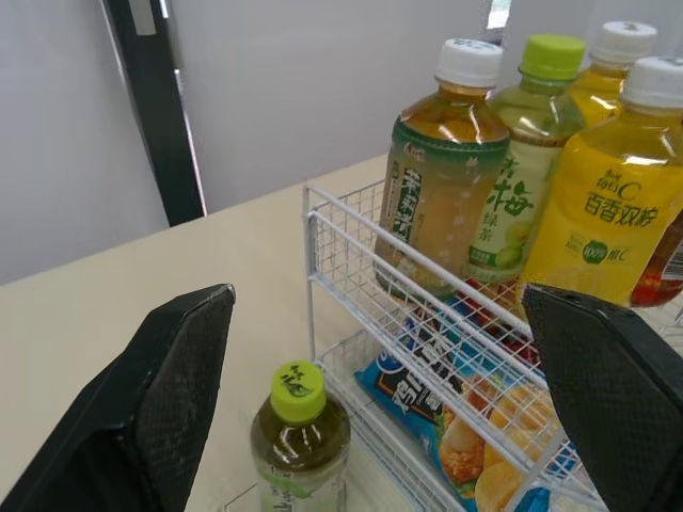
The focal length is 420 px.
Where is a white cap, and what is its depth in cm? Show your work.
Pixel: (467, 61)
Edge pixels: (440, 57), (498, 68)
Span in pixels = sqrt((498 - 440)^2 + (68 - 57)^2) = 59 px
True span: about 2.9 cm
Depth = focal length * true span / span in pixels = 420 * 2.9 / 59 = 20.6 cm
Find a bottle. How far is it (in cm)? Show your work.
Pixel: (300, 427)
Edge pixels: (251, 435), (349, 436)
Span in pixels = sqrt((349 - 251)^2 + (436 - 435)^2) = 98 px
True span: about 5.8 cm
Depth = focal length * true span / span in pixels = 420 * 5.8 / 98 = 24.9 cm
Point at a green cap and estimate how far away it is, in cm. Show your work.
Pixel: (297, 388)
Edge pixels: (298, 361), (298, 422)
Span in pixels = 422 - 361 = 61 px
True span: about 3.3 cm
Depth = focal length * true span / span in pixels = 420 * 3.3 / 61 = 22.7 cm
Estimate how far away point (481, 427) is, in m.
0.214
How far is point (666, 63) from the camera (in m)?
0.174
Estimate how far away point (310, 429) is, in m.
0.237
